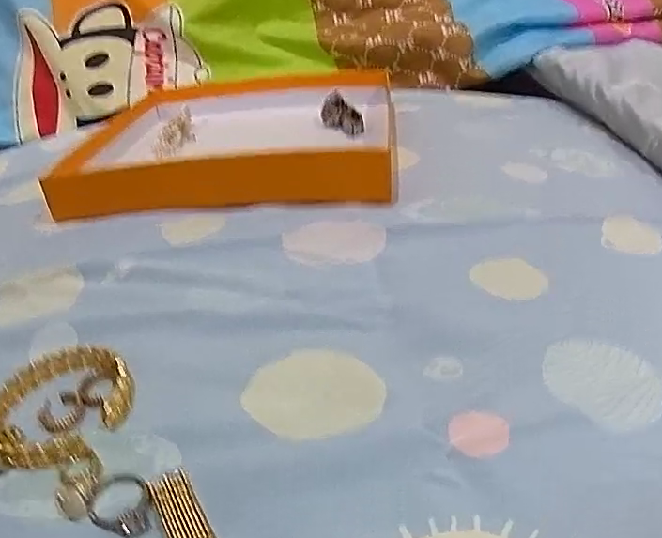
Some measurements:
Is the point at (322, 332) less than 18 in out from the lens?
yes

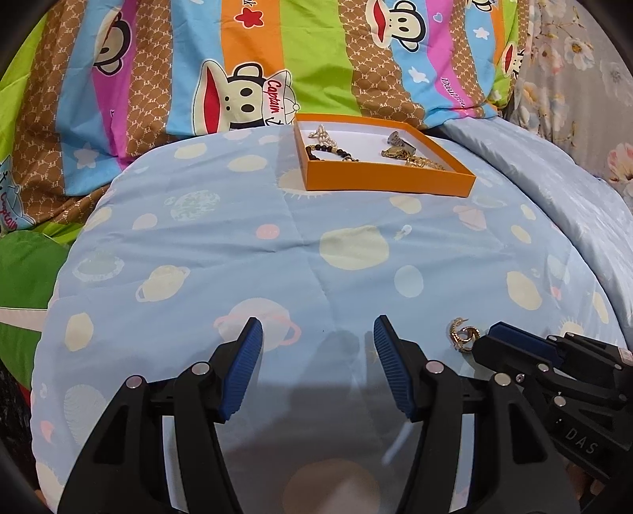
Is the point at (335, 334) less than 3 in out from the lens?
no

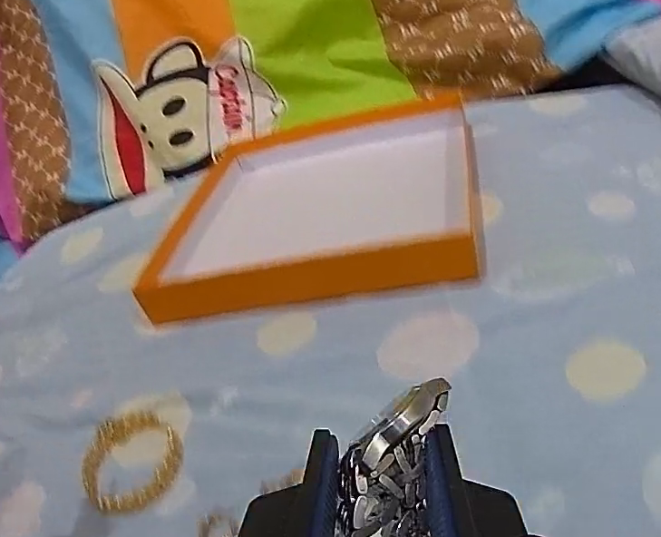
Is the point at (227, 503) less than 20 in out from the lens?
yes

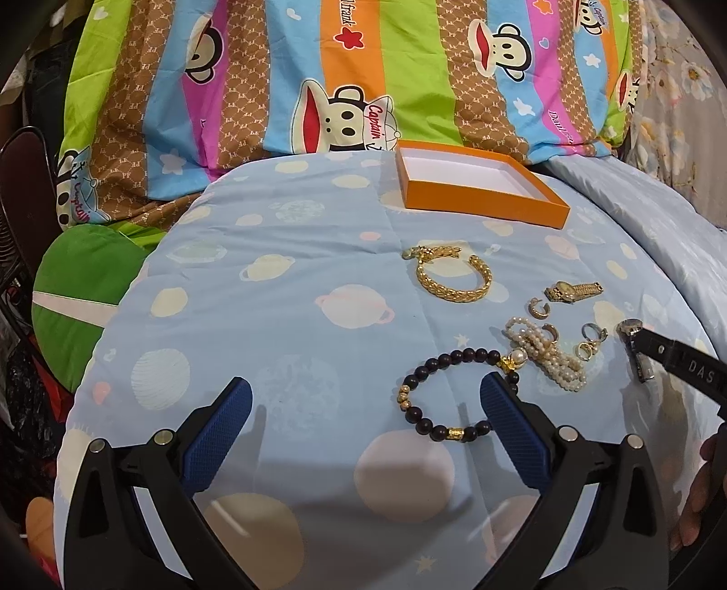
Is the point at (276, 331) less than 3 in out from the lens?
no

